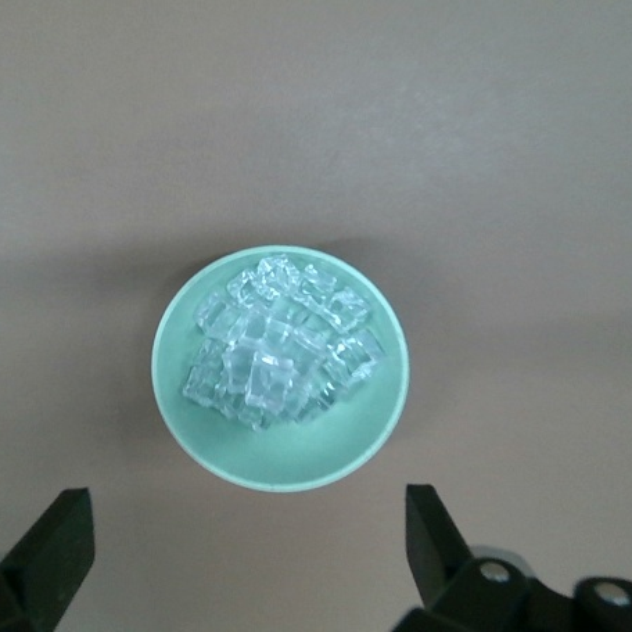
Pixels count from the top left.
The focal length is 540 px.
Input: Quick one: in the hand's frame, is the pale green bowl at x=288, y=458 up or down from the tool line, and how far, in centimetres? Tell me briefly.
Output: You'd move 4.5 centimetres down.
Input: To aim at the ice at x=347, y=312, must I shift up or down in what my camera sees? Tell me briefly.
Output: Up, as the camera sees it.
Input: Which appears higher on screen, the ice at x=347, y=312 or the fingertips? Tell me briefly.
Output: The ice at x=347, y=312 is higher in the image.
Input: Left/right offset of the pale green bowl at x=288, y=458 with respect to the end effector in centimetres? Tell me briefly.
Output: Something like 1.5 centimetres to the right.
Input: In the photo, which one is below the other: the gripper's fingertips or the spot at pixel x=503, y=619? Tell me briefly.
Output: The spot at pixel x=503, y=619 appears below the gripper's fingertips in the photo.
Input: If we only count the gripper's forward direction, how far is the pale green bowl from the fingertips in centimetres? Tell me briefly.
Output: About 13.6 centimetres.
